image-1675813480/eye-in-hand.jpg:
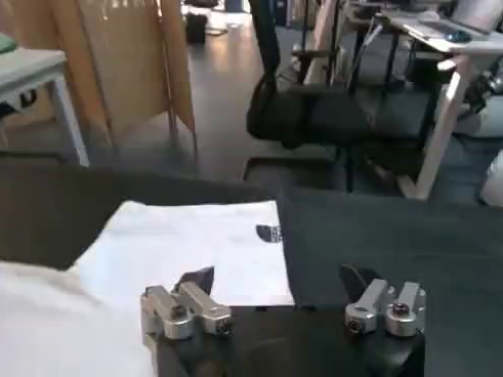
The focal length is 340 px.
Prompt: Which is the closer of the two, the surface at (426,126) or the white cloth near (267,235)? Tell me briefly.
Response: Looks like the white cloth near (267,235).

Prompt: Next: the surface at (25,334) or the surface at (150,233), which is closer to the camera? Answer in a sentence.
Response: It's the surface at (25,334).

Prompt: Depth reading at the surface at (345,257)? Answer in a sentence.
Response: I'd say 33.3 cm.

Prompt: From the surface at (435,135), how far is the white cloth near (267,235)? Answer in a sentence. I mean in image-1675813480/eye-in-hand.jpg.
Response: My estimate is 143.9 cm.

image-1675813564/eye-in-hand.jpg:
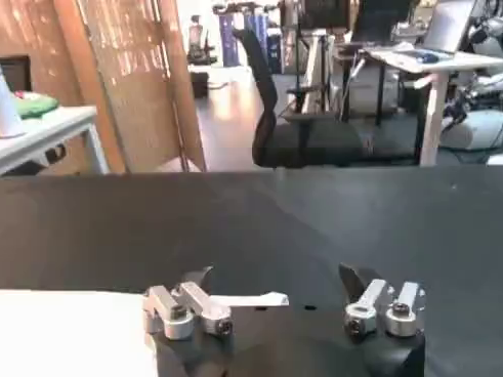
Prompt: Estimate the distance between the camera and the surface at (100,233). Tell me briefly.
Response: Estimated at 45.4 cm.

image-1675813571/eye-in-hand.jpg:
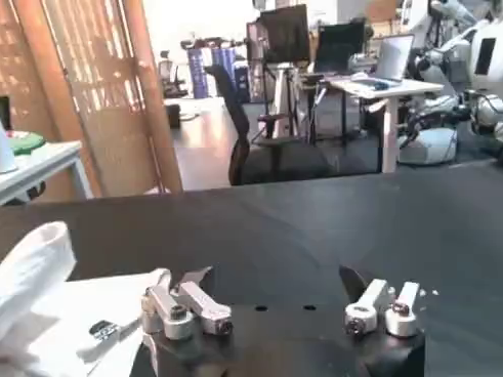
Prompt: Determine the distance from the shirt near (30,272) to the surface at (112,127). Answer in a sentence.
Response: I get 227.6 cm.

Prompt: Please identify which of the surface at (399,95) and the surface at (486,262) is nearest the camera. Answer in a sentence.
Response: The surface at (486,262) is nearer.

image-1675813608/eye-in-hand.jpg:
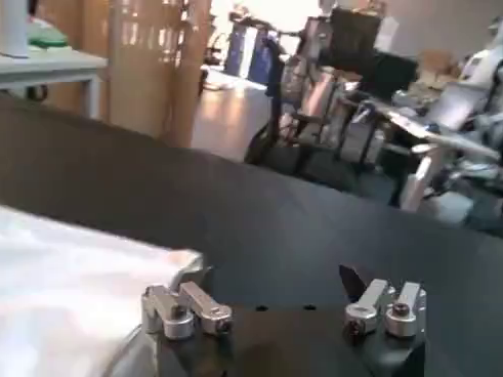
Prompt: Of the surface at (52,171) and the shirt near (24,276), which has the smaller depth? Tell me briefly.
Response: The shirt near (24,276), I think.

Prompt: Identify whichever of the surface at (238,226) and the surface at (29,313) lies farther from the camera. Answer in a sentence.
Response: The surface at (238,226) lies farther out.

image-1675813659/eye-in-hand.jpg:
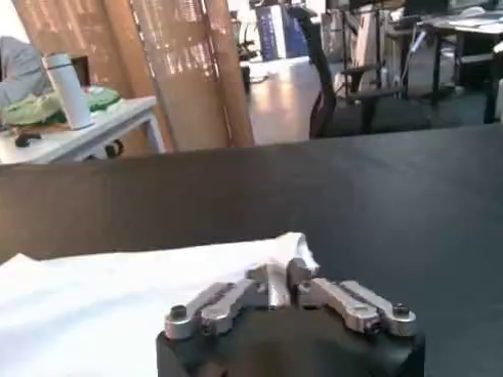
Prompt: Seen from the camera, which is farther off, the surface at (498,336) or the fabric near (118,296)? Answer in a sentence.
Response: The more distant is the fabric near (118,296).

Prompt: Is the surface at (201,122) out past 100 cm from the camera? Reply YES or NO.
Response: YES

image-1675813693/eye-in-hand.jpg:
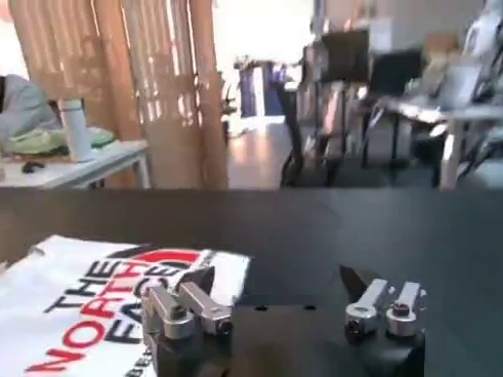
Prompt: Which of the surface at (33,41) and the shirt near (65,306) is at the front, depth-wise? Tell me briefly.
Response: The shirt near (65,306).

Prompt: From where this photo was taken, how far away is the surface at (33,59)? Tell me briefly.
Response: 224.2 cm.

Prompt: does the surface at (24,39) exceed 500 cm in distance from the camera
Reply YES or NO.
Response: NO

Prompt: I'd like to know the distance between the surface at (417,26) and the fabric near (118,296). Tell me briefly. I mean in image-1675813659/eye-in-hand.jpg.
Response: Close to 220.4 cm.

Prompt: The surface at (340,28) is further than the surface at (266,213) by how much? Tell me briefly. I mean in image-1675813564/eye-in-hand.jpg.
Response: Something like 160.1 cm.

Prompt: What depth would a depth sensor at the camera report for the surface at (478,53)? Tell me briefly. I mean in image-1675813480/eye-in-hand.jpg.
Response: Around 117.0 cm.

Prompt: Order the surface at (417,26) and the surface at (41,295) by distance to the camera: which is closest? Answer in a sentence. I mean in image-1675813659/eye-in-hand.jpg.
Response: The surface at (41,295) is closest.

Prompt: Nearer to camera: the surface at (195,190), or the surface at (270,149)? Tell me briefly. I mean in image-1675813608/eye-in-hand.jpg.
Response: The surface at (195,190), I think.

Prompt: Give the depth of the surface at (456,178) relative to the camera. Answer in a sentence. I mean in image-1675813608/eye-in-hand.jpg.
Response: It's about 174.9 cm away.

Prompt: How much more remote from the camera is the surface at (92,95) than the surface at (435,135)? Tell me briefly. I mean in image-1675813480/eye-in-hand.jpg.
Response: by 59.9 cm

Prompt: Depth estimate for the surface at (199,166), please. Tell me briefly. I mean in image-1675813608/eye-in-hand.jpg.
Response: Estimated at 48.9 cm.

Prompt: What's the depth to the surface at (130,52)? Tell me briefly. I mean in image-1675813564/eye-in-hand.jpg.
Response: 222.8 cm from the camera.

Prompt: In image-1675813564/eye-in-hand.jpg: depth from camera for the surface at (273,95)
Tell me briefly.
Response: About 155.7 cm.

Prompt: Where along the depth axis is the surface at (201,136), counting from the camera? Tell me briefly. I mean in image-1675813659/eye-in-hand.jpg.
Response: 246.7 cm.

